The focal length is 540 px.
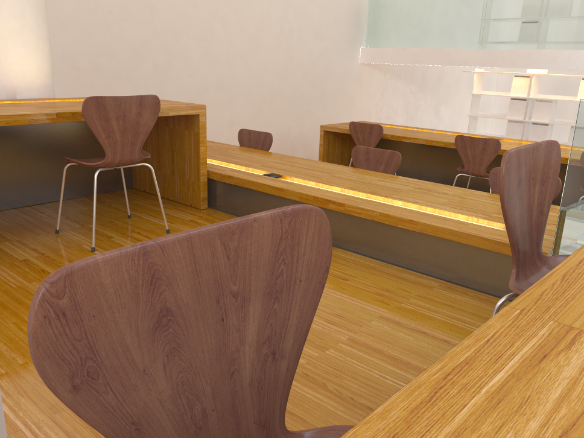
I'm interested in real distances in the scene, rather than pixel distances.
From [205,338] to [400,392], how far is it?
0.23 metres

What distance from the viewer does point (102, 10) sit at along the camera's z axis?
5042mm

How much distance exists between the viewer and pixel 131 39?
5320mm

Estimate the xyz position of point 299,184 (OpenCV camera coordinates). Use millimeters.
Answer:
(40, -186, 2865)

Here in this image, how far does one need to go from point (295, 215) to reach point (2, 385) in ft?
3.92

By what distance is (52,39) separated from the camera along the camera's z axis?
4.76m

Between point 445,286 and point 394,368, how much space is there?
70 cm

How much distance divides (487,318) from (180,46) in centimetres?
481

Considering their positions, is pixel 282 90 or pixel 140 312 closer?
pixel 140 312

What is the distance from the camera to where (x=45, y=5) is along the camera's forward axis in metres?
3.09

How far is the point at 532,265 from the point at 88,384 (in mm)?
1151

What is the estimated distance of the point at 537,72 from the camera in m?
7.65

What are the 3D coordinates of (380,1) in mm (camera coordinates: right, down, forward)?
(1303, -3185, 7849)

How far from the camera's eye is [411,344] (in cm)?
172

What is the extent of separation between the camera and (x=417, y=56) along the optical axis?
7.51 metres

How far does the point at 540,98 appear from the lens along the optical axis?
7.60m

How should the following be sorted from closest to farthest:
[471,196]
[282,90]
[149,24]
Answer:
1. [471,196]
2. [149,24]
3. [282,90]

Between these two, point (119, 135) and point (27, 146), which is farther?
point (27, 146)

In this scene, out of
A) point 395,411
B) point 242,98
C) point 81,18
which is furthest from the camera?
point 242,98

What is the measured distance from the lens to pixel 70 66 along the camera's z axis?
493 centimetres

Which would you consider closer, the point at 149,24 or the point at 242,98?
the point at 149,24

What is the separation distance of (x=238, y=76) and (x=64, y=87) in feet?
7.09

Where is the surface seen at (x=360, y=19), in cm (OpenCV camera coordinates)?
(102, -297, 795)
